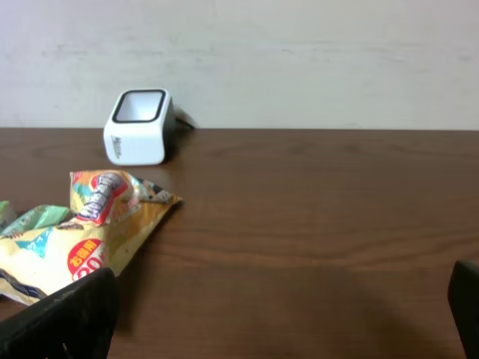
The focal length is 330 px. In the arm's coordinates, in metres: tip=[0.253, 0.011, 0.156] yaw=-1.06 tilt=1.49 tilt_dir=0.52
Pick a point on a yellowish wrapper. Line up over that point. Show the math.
Yellowish wrapper: at (29, 262)
Spot straight below the gripper: below the picture
Error right in the picture ~ -0.179 m
Error up in the picture ~ 0.099 m
Picture right, in the arm's axes = (cos(yaw), sin(yaw)) = (cos(-1.06), sin(-1.06)) = (0.489, -0.872)
Picture up, in the arm's axes = (-sin(yaw), cos(yaw)) = (0.872, 0.489)
Move = error right * picture right + error up * picture up = -0.179 * (0.489, -0.872) + 0.099 * (0.872, 0.489) = (-0.001, 0.204) m
Goal = tip + move = (0.253, 0.011) + (-0.001, 0.204) = (0.252, 0.215) m
Distance to move = sqrt((-0.001)**2 + 0.204**2) = 0.204 m
Lined up before the move (within 0.02 m)? 0.204 >= 0.02, so no
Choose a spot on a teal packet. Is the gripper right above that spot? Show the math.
Teal packet: at (45, 215)
Spot straight below the gripper: below the picture
Error right in the picture ~ -0.265 m
Error up in the picture ~ 0.221 m
Picture right, in the arm's axes = (cos(yaw), sin(yaw)) = (cos(-1.06), sin(-1.06)) = (0.489, -0.872)
Picture up, in the arm's axes = (-sin(yaw), cos(yaw)) = (0.872, 0.489)
Move = error right * picture right + error up * picture up = -0.265 * (0.489, -0.872) + 0.221 * (0.872, 0.489) = (0.063, 0.339) m
Goal = tip + move = (0.253, 0.011) + (0.063, 0.339) = (0.316, 0.350) m
Distance to move = sqrt(0.063**2 + 0.339**2) = 0.345 m
Lined up (within 0.02 m)? 0.345 >= 0.02, so no
